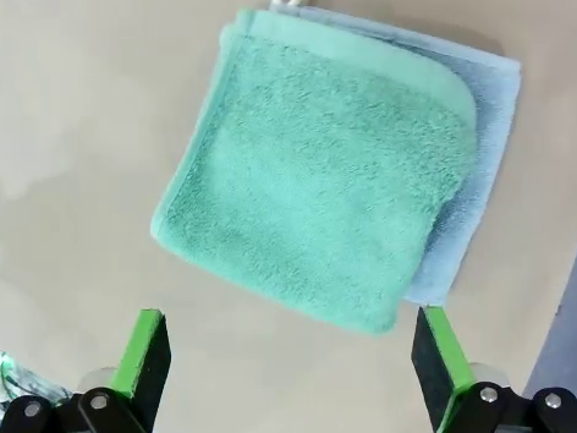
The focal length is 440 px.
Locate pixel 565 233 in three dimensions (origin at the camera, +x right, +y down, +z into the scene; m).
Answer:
(0.198, 0.013, 0.274)

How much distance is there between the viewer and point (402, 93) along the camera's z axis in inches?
8.90

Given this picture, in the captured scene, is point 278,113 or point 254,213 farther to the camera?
point 254,213

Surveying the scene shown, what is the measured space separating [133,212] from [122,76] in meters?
0.126

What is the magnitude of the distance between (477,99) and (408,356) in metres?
0.218

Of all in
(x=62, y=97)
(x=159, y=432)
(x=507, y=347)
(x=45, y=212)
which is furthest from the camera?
(x=159, y=432)

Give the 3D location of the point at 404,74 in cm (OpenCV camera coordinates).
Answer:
(6.3, -7.7, 22.6)

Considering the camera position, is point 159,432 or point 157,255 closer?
point 157,255

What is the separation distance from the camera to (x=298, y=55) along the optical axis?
0.807 ft

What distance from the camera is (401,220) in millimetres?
244

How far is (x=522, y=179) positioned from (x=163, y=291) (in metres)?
0.333

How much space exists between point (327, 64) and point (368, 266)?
0.120 metres

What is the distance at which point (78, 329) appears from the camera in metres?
0.497

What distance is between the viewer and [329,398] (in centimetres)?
39.8

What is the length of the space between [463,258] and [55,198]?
0.401m

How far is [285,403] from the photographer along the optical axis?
1.374ft

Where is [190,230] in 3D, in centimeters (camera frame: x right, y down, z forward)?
(-6.4, 0.9, 28.6)

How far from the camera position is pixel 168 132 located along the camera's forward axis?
353 mm

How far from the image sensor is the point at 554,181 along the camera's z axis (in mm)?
266

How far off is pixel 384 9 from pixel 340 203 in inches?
5.25

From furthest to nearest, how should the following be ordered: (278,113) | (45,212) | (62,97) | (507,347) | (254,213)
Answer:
(45,212), (62,97), (507,347), (254,213), (278,113)

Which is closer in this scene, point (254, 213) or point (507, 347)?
point (254, 213)

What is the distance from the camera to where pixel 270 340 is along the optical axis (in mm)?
394
